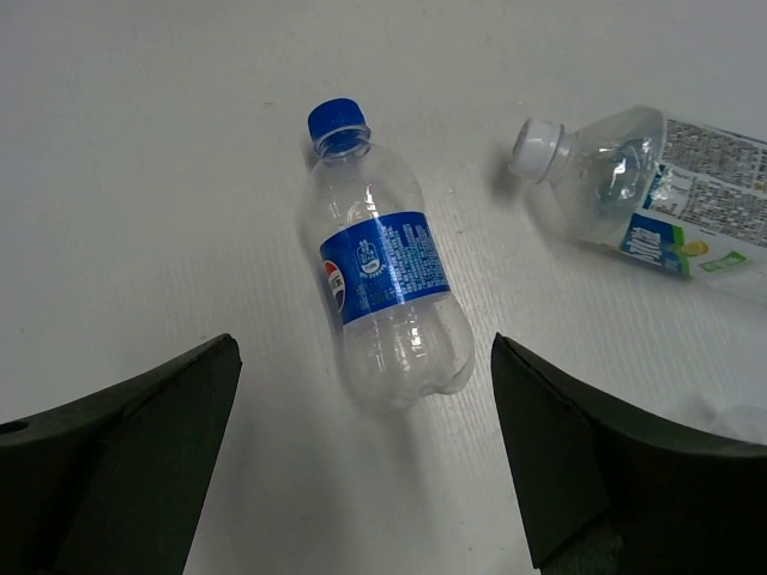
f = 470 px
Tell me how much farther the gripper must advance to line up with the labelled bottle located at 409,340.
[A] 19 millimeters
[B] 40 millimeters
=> B
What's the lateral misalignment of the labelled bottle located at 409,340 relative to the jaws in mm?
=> Right by 18 millimeters.
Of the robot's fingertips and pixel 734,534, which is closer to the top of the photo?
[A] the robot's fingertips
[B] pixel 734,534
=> A
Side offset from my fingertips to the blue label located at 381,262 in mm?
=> Right by 5 millimeters.
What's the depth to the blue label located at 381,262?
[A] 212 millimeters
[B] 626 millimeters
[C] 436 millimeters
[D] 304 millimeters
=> A
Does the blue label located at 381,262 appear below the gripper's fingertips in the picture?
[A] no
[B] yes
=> A
